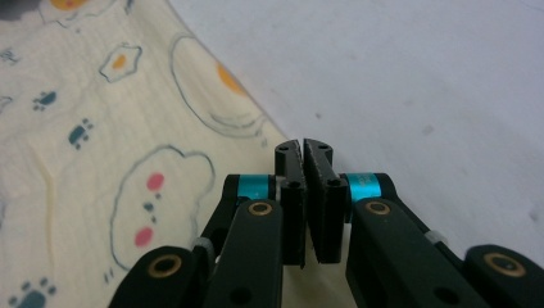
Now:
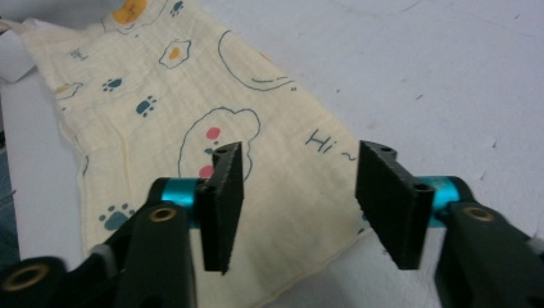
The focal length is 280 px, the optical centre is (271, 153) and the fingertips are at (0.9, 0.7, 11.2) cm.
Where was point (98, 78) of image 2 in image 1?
[28, 92]
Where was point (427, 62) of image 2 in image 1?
[443, 73]
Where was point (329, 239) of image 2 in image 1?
out of view
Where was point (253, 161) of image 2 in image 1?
[200, 225]
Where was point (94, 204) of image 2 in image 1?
[5, 280]
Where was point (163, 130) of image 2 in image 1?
[98, 170]
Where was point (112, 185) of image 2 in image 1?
[29, 251]
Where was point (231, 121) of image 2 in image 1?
[179, 167]
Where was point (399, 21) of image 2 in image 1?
[407, 7]
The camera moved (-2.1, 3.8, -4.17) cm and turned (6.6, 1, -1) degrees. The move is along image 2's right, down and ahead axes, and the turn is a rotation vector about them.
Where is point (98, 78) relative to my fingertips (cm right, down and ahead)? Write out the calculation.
Match in image 1: (28, 92)
Lens distortion: small
Without the rotation = (28, 92) rotated by (-6.6, -1, 1) degrees = (25, 120)
Shift in x = 25 - 98 = -73 px
Pixels from centre = 25 - 271 = -246 px
Depth = (focal length · move right - pixels from centre · move ahead) / shift = (280 · (-2.1) - (-246) · (-4.17)) / (-73) = (-588 - 1025.82) / (-73) = -1613.82 / (-73) = 22.1 cm
Right of the camera ≈ -13.8 cm
Down from the camera ≈ -6.0 cm
Offset = (right, down, depth) - fingertips = (-13.8, -6.0, 22.1) - (0.9, 0.7, 11.2) = (-14.7, -6.7, 10.9) cm
Between the fingers? no
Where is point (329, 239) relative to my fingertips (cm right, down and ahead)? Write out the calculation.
Match in image 1: out of view, so can't triangulate
Estimated depth ≈ 12.1 cm
Right of the camera = (x - centre x) · depth / focal length = (329 - 271) · 12.1 / 280 = 2.5 cm
Down from the camera = (y - centre y) · depth / focal length = (239 - 153) · 12.1 / 280 = 3.7 cm
Offset = (right, down, depth) - fingertips = (2.5, 3.7, 12.1) - (0.9, 0.7, 11.2) = (1.6, 3.0, 0.9) cm
Between the fingers? no
